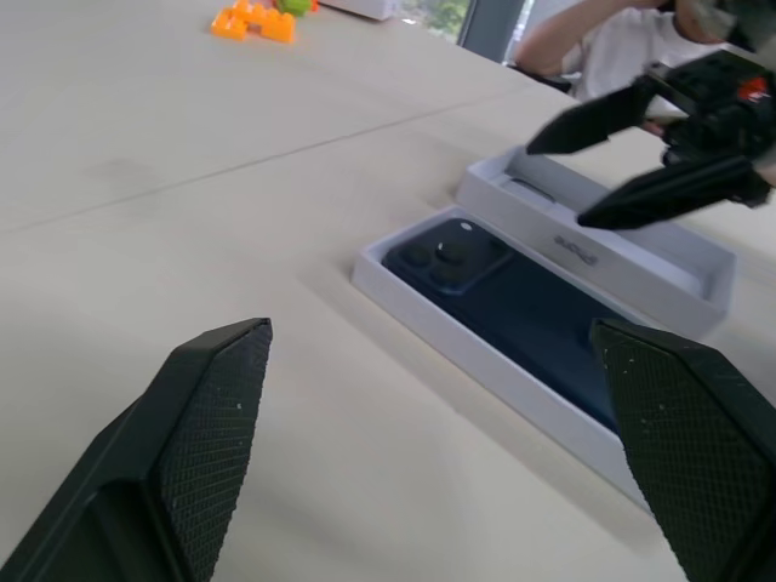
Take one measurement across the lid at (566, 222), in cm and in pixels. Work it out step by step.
Physical size ≈ 16.8 cm
Endpoints: (467, 171), (727, 304)
Size in the image = √((727 − 467)² + (304 − 171)²) = 292 px
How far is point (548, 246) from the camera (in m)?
0.294
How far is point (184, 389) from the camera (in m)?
0.067
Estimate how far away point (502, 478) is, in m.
0.169
